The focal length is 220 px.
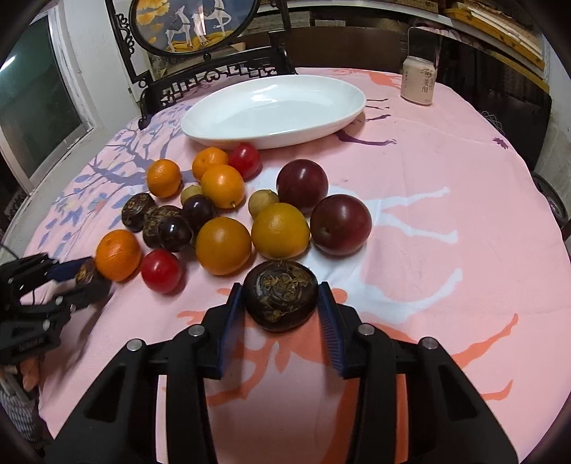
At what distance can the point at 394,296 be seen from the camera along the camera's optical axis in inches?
4.56

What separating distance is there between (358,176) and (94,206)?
0.345 m

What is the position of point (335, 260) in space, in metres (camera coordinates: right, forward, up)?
(0.034, 0.139, -0.017)

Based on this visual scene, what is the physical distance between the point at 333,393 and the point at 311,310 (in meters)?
0.049

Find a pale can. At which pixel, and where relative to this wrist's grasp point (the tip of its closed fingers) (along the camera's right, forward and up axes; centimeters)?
(418, 81), offset (23.6, 12.8, 30.0)

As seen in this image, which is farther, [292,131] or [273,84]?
[273,84]

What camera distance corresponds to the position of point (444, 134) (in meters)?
0.217

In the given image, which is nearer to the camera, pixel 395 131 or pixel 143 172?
pixel 395 131

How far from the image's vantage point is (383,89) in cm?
34.2

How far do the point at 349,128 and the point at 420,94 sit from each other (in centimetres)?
20.5

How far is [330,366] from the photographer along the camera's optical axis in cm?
9.9

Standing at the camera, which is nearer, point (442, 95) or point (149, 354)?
point (149, 354)

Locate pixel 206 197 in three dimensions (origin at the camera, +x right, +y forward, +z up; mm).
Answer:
(-59, 161, 27)

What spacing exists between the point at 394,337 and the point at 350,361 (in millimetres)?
55

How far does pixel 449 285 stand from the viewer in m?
0.110

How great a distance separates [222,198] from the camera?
0.165 metres

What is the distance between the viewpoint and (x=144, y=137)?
1.145 feet

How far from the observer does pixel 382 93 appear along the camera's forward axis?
0.323 metres
